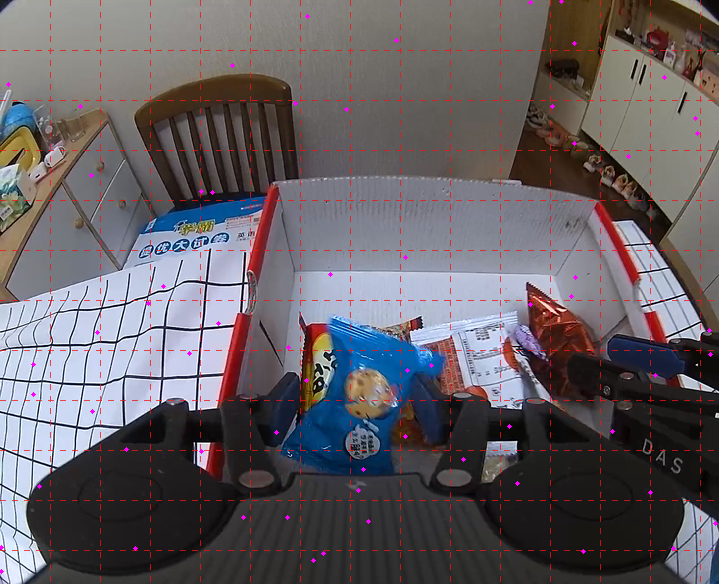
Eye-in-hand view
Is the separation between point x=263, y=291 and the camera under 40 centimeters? yes
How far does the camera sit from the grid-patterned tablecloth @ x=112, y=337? Depth: 28.7 centimeters.
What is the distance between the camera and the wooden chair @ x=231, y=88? That's 66.5 centimeters.
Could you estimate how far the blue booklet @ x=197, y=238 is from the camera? The blue booklet @ x=197, y=238 sits about 77.8 centimeters away.
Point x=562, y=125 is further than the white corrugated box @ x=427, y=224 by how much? The gap is 169.8 centimeters.
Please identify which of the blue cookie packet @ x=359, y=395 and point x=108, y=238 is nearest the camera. the blue cookie packet @ x=359, y=395
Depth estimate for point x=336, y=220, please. Roughly 27.0 centimeters from the viewpoint.
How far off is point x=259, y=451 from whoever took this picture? Approximately 7.0 centimeters.
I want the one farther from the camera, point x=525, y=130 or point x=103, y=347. My answer is point x=525, y=130.
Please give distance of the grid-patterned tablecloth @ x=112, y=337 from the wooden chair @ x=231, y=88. 67.4 centimeters or so.
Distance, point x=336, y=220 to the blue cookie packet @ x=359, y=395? Looks like 16.9 centimeters.
